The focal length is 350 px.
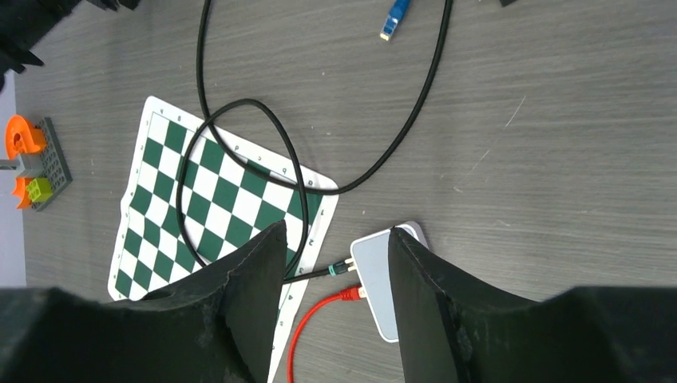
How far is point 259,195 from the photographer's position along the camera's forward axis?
1.357 ft

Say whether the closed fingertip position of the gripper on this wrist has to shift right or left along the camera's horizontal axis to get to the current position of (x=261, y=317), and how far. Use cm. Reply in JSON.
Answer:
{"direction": "left", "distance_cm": 2.1}

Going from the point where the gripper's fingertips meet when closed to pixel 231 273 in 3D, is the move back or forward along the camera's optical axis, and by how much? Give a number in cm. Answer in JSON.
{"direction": "back", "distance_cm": 6.0}

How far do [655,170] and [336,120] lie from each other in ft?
0.882

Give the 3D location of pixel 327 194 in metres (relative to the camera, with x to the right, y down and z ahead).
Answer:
(-0.014, 0.002, 0.367)

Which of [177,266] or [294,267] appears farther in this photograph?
[177,266]

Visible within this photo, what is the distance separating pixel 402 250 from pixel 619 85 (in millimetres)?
262

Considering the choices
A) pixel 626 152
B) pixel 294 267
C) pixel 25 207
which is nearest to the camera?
pixel 626 152

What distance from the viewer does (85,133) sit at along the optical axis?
56.7cm

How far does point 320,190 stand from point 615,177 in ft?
0.844

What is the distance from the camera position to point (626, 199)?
10.30 inches

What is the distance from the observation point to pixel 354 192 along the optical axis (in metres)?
0.360

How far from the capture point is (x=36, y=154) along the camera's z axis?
603mm

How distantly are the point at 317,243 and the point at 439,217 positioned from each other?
136 mm

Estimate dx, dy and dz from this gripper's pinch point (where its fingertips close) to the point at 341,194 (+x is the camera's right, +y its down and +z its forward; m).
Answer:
(0.004, -0.015, 0.218)

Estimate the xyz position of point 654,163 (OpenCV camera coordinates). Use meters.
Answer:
(0.232, -0.021, 0.253)

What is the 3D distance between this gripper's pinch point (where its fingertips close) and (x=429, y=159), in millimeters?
201

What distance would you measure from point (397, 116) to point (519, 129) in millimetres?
108

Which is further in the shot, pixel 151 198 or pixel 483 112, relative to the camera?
pixel 151 198

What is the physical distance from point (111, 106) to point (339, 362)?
0.502 meters

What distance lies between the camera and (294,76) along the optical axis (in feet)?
1.258

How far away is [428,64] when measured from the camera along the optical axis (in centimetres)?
32.0

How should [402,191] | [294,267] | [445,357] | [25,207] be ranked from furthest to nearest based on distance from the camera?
[25,207] → [294,267] → [402,191] → [445,357]

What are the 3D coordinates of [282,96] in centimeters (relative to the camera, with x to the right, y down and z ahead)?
(-6.6, -11.0, 39.2)

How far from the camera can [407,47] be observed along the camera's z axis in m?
0.327

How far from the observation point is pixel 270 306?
0.384 feet

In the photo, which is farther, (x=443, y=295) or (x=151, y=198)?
(x=151, y=198)
